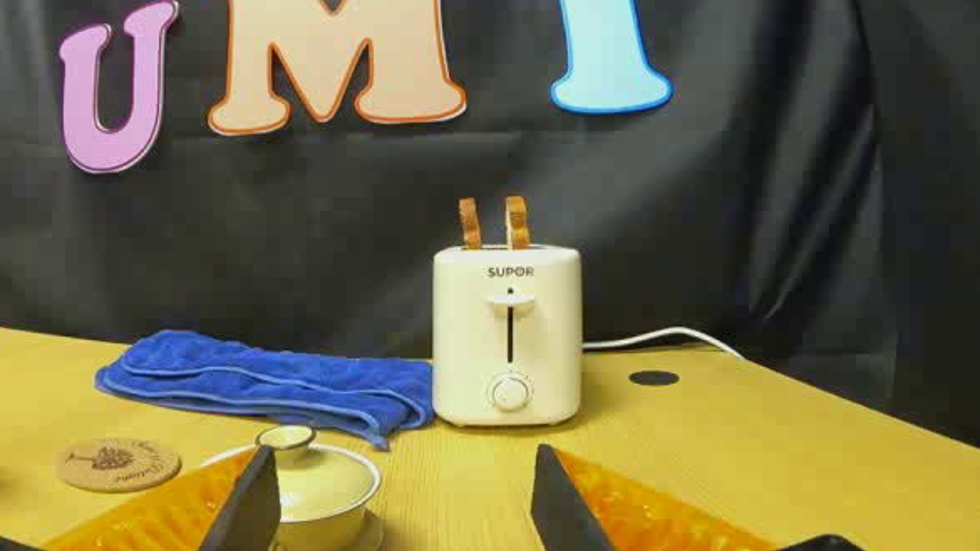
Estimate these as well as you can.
Next, the distance between the folded blue towel located at (265, 382) and the white toaster located at (505, 334).
Close to 9.4 inches.

I'm about to grab the white toaster. How wide is it?
Something like 5.1 inches.

Which of the folded blue towel and the teacup is the camera farther from?
The folded blue towel, by depth.

